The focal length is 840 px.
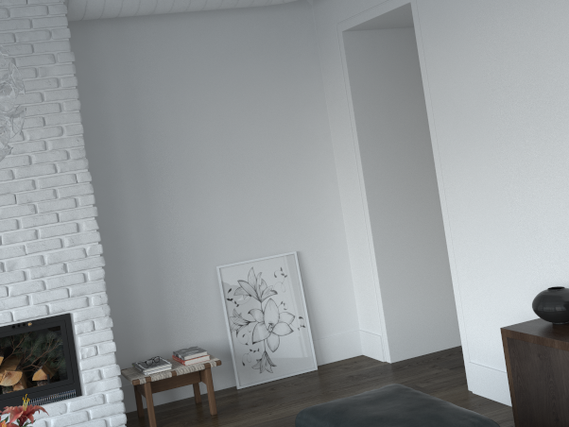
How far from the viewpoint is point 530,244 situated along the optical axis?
456 cm

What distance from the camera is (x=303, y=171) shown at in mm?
6396

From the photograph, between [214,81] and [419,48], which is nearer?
[419,48]

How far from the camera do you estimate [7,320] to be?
499 cm

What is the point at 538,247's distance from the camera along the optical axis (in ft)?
14.8

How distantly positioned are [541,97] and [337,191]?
95.7 inches

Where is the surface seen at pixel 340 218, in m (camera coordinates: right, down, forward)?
(0.43, 0.04, 6.52)

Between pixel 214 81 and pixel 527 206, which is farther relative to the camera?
pixel 214 81

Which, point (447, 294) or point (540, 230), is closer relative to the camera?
point (540, 230)

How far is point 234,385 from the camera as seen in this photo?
6.18 meters

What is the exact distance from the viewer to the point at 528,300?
15.3 feet

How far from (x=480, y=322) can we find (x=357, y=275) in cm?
150

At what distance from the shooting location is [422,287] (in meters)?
6.34

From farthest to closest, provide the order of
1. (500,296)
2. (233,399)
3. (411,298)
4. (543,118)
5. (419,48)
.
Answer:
(411,298)
(233,399)
(419,48)
(500,296)
(543,118)

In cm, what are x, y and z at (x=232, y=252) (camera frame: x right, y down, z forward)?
(-38, 29, 618)

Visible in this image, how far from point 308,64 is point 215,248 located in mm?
1590

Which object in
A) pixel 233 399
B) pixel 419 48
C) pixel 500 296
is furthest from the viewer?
pixel 233 399

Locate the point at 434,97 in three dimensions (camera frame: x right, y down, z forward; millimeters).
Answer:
(913, -708, 5138)

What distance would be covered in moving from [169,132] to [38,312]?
164cm

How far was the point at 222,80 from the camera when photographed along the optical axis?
6.14m

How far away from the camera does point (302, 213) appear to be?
6.40 m

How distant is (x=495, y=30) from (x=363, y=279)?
8.06 feet

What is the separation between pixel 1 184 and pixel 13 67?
2.41 meters
